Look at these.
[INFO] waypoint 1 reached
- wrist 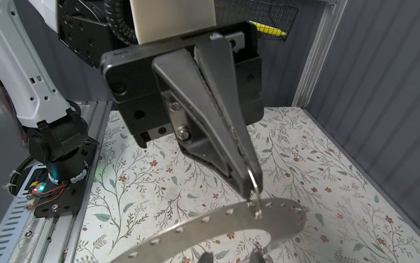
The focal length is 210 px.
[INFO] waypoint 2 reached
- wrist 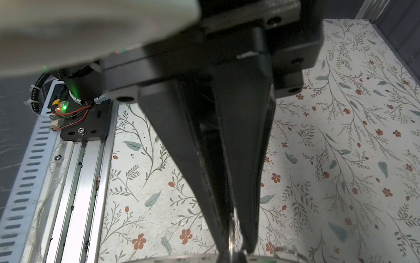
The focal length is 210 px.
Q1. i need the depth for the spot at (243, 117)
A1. 0.081 meters

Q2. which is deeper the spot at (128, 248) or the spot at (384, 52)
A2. The spot at (384, 52)

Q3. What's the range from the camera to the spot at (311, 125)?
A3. 0.414 meters

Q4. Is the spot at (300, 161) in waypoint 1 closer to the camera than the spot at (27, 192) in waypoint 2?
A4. No

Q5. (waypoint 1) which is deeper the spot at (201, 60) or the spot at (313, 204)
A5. The spot at (313, 204)

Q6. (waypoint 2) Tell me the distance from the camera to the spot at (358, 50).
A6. 0.553 meters

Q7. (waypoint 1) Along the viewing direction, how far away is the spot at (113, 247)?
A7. 0.388 meters

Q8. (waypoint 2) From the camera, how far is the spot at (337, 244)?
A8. 0.295 meters

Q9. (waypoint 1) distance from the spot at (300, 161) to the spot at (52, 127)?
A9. 0.583 meters

